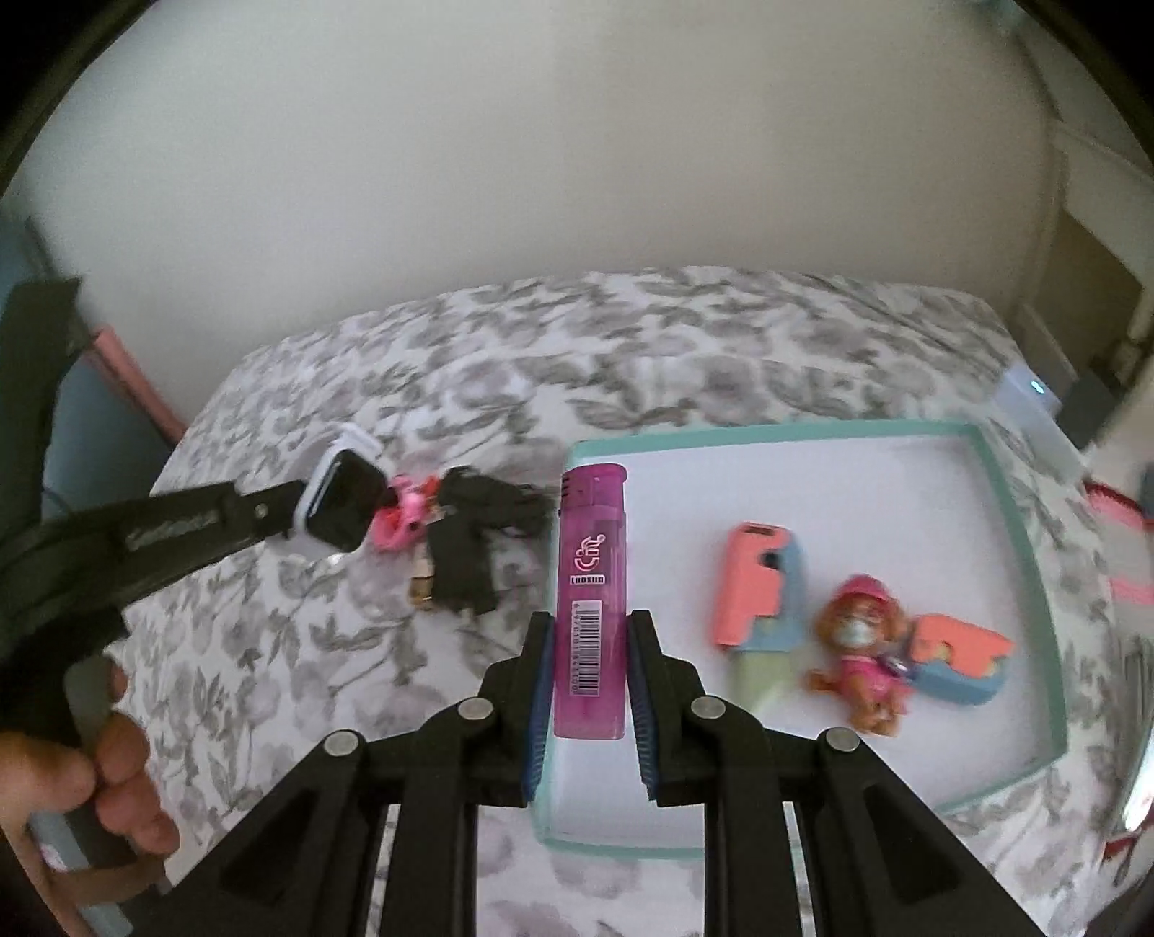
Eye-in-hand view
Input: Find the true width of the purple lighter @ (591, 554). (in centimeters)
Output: 1.9cm.
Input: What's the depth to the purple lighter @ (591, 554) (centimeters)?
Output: 12.4cm.
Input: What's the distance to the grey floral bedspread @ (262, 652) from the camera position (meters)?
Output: 0.285m.
